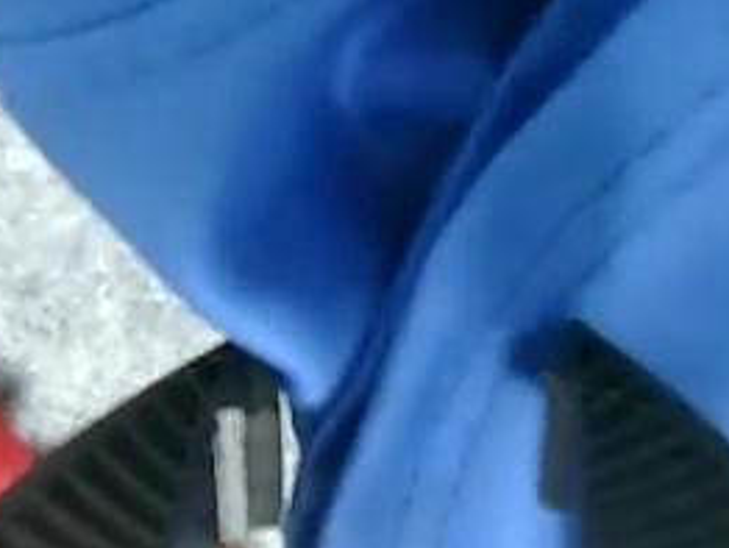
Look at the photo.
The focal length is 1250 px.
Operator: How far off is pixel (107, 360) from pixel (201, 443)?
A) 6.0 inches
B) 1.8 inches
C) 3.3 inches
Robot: B
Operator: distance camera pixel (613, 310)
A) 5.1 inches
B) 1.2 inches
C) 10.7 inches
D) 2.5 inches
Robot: A
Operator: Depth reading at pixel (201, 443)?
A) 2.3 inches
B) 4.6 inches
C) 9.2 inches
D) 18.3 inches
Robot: B
